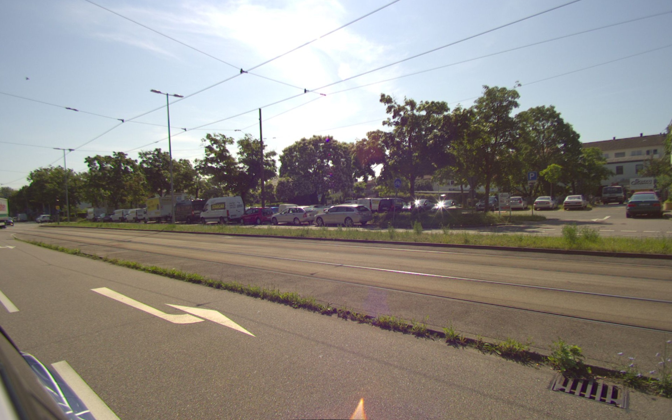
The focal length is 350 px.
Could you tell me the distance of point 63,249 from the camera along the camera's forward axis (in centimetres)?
1634

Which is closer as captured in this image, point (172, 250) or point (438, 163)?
point (172, 250)

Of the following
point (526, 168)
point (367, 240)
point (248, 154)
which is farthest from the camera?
point (248, 154)

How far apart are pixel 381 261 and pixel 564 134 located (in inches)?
1863

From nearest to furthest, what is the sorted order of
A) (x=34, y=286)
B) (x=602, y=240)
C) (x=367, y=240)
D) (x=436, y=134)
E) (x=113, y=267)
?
(x=34, y=286) < (x=602, y=240) < (x=113, y=267) < (x=367, y=240) < (x=436, y=134)

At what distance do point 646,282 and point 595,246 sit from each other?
120 inches

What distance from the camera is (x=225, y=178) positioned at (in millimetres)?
35698

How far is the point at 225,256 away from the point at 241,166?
26601mm

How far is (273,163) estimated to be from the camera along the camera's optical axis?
3554 cm

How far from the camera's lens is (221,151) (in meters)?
38.4

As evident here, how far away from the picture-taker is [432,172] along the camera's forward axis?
2264 cm

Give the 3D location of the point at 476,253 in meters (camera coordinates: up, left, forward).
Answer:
(-1.21, -4.08, 9.80)

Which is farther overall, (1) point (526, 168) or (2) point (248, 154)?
(2) point (248, 154)

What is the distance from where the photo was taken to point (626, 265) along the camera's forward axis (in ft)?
24.1

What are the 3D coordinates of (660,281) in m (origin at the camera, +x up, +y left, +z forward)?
(-1.20, -5.61, 5.94)

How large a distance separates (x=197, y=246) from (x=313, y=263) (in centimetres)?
780

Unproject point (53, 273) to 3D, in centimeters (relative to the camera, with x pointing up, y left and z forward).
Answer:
(-172, 759, 956)

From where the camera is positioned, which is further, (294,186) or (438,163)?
(294,186)

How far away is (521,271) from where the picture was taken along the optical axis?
23.5 ft

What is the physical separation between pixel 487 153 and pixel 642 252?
1945 cm

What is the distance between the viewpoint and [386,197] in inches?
2352

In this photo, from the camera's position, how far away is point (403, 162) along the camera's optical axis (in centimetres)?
2338

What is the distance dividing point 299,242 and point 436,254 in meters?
6.35
